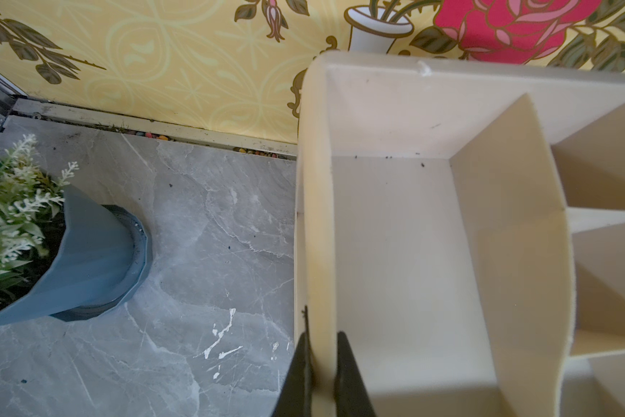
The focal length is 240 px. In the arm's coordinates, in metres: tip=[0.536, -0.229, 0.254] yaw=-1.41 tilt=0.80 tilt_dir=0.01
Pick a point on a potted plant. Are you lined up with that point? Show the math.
Potted plant: at (61, 252)
Where the gripper would land if it went straight down: (319, 346)
Gap right in the picture ≈ -0.195 m
Gap up in the picture ≈ 0.049 m
Picture right, in the arm's axes = (cos(yaw), sin(yaw)) = (cos(-1.41), sin(-1.41)) = (0.160, -0.987)
Picture up, in the arm's axes = (-sin(yaw), cos(yaw)) = (0.987, 0.160)
Move = gap right · picture right + gap up · picture up = -0.195 · (0.160, -0.987) + 0.049 · (0.987, 0.160) = (0.017, 0.200) m
Target = tip + move = (0.536, -0.229) + (0.017, 0.200) = (0.553, -0.029) m
Distance to move = √(0.017² + 0.200²) = 0.201 m
Lined up (within 0.02 m)? 0.201 ≥ 0.02, so no
